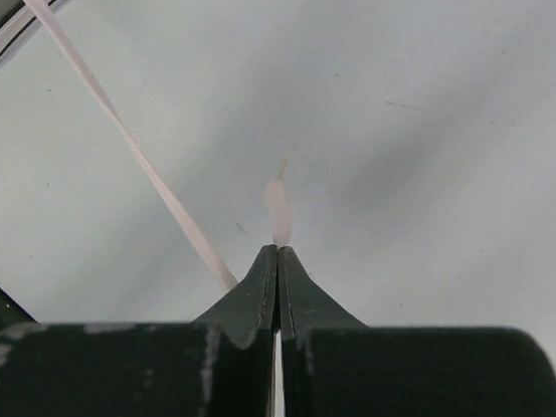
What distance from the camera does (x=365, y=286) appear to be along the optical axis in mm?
291

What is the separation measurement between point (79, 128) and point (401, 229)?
9.56 inches

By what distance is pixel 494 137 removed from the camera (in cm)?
27.5

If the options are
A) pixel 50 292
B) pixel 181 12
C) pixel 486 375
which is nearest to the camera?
pixel 486 375

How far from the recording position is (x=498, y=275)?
288mm

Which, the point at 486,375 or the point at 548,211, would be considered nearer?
the point at 486,375

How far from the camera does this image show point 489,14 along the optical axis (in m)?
0.265

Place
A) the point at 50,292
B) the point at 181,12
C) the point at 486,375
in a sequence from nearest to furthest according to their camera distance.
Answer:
the point at 486,375 < the point at 181,12 < the point at 50,292

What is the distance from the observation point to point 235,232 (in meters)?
0.287

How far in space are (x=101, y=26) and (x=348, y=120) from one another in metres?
0.184

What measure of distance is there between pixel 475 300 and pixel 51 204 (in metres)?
0.322

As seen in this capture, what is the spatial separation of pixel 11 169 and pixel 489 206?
348 millimetres

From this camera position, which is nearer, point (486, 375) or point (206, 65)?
point (486, 375)

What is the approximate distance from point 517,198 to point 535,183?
1.6 centimetres

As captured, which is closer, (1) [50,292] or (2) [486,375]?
(2) [486,375]

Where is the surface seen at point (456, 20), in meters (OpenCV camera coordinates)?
(0.123, -0.129, 0.266)

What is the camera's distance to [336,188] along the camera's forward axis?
0.282 metres

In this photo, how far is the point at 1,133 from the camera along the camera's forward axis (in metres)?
0.282

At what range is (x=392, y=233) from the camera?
286 mm

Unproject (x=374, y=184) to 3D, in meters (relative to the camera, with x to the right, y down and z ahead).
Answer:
(0.069, -0.017, 0.281)

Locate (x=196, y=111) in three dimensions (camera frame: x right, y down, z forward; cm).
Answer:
(-5.7, -6.9, 27.7)

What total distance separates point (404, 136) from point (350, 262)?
0.099m

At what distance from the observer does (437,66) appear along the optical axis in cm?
27.0
